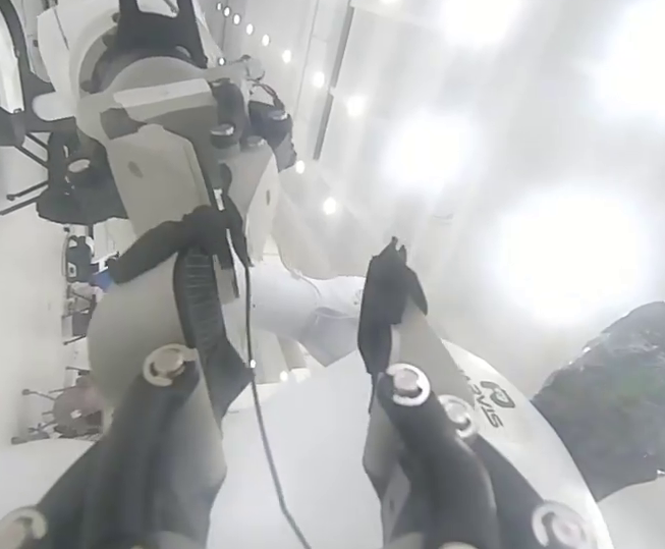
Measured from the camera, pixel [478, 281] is three hundred twenty-seven centimetres away.
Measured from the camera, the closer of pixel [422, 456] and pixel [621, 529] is pixel [422, 456].
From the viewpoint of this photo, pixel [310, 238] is six hundred seven centimetres away.
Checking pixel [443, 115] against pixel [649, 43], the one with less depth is pixel [649, 43].
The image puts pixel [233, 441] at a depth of thirty-seven centimetres.
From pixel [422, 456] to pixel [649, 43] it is two hundred seventy-five centimetres.
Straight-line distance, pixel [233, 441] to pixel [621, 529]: two hundred ninety-five centimetres.
